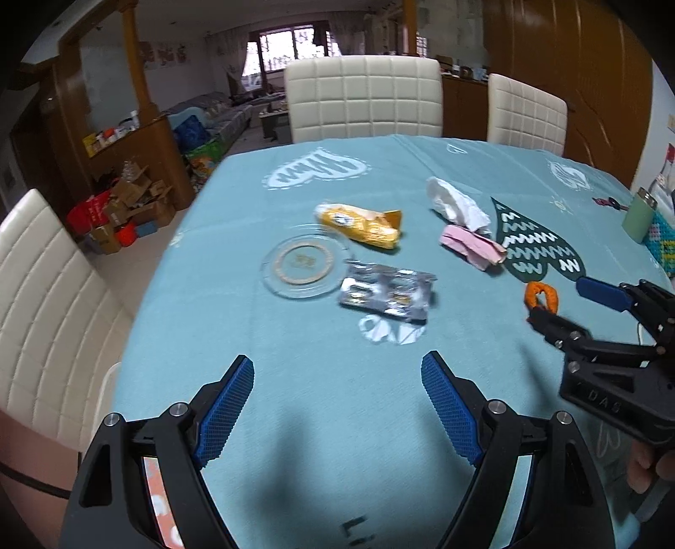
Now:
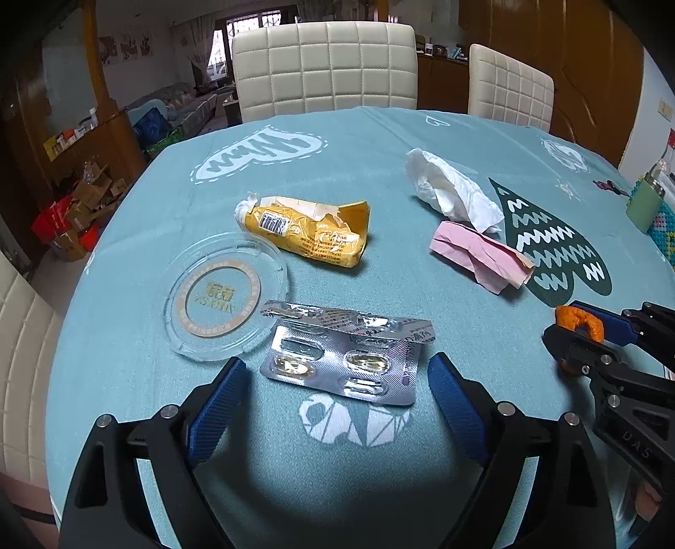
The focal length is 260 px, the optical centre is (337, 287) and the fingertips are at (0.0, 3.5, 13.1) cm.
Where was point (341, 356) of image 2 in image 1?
[385, 294]
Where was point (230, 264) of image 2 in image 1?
[311, 244]
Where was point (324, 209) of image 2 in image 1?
[373, 213]
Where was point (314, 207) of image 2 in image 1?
[367, 212]
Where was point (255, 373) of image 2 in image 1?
[331, 303]
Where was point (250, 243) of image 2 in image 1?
[323, 232]
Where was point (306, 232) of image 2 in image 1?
[364, 226]
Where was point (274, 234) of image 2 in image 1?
[342, 226]
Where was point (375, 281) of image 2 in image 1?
[404, 257]
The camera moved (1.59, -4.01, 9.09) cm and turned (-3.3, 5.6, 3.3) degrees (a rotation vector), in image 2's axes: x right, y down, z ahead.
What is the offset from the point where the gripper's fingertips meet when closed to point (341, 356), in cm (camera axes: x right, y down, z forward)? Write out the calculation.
In image 1: (385, 294)
Lens distortion: small
With the camera's turn undone = (385, 294) rotated by (3.3, -5.6, -3.3) degrees = (359, 277)
Disparity in y = 277 - 356 = -79 px
Pixels from centre = 277 - 287 = -10 px
Depth = (focal length · move down - pixels from centre · move ahead) / disparity = (260 · (-4.01) - (-10) · 9.09) / (-79) = (-1042.6 - (-90.9)) / (-79) = -951.7 / (-79) = 12.0 cm
Right of the camera = (x - centre x) · depth / focal length = (341 - 337) · 12.0 / 260 = 0.2 cm
Down from the camera = (y - centre y) · depth / focal length = (356 - 287) · 12.0 / 260 = 3.2 cm
Offset = (right, down, depth) - fingertips = (0.2, 3.2, 12.0) - (0.0, 3.5, 13.1) = (0.2, -0.3, -1.1) cm
Between the fingers? yes
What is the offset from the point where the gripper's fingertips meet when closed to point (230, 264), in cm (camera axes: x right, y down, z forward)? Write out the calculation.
In image 1: (311, 244)
Lens distortion: too large to triangulate
Depth ≈ 16.1 cm
Right of the camera ≈ -7.0 cm
Down from the camera ≈ -1.5 cm
Offset = (right, down, depth) - fingertips = (-7.0, -1.5, 16.1) - (0.0, 3.5, 13.1) = (-7.0, -5.0, 3.0) cm
Between the fingers? no
